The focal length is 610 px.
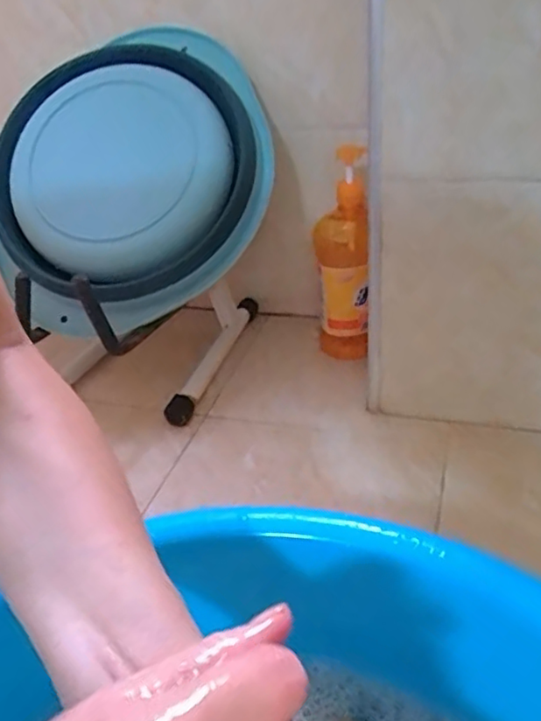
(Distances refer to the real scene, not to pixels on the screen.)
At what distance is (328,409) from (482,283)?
247 millimetres

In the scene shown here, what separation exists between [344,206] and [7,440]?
1.979 ft

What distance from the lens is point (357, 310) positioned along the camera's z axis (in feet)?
2.66

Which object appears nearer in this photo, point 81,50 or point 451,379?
point 451,379

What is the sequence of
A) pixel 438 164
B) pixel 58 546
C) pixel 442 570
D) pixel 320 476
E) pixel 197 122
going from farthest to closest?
pixel 197 122
pixel 320 476
pixel 438 164
pixel 442 570
pixel 58 546

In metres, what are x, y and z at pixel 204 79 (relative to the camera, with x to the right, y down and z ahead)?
(-0.082, -0.349, 0.760)

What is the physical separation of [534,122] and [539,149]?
0.03 m

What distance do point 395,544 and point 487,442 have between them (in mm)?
348

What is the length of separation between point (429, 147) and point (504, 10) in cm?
12.5

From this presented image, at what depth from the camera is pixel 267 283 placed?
97.6 centimetres

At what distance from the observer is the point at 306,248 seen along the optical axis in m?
0.90

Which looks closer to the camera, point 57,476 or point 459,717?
point 57,476

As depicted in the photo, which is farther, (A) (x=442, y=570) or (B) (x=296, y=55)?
(B) (x=296, y=55)

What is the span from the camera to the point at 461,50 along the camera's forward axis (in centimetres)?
51.2

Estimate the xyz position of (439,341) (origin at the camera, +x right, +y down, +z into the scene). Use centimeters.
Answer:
(18.7, -2.1, 67.4)

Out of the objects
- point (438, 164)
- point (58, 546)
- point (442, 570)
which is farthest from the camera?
point (438, 164)

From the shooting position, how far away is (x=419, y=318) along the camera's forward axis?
2.171 ft

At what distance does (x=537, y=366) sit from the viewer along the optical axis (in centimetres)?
65.0

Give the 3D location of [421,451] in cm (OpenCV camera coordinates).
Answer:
(16.8, 10.1, 67.8)

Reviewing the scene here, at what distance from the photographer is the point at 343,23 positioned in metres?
0.71

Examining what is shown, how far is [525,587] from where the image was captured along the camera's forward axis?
0.33m

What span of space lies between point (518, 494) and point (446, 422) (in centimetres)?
12.3

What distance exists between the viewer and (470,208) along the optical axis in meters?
0.56
